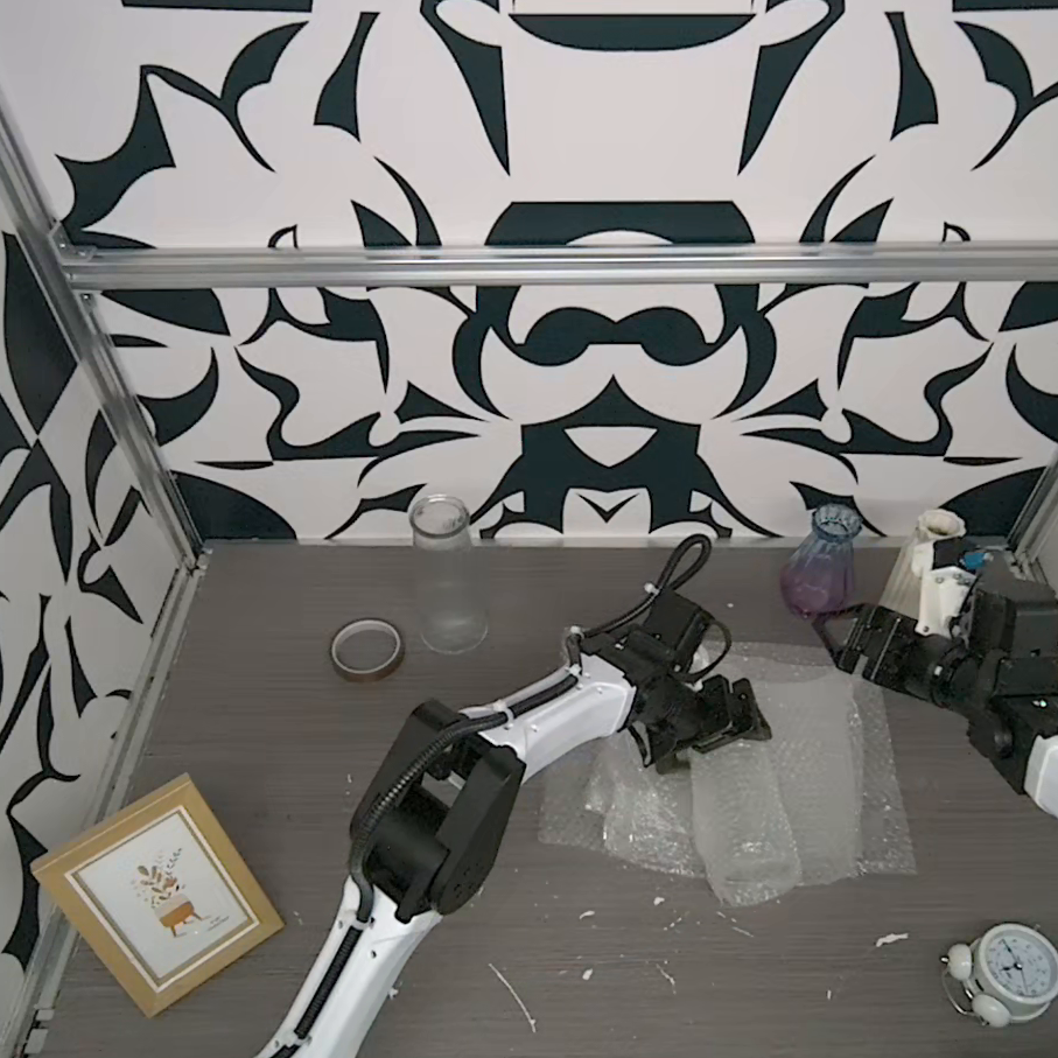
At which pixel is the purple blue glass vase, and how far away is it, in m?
(824, 565), 1.073 m
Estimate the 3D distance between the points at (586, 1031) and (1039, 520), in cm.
90.8
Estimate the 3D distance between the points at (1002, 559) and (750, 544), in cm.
34.9
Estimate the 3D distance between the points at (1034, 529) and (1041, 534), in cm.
1.5
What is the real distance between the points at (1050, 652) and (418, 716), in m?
0.477
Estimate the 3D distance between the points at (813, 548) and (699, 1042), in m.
0.578
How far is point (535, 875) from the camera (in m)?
0.928
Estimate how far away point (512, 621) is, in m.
1.139
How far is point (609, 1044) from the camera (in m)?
0.829
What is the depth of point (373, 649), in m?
1.112
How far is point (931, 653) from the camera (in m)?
0.760
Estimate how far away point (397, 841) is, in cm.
60.8
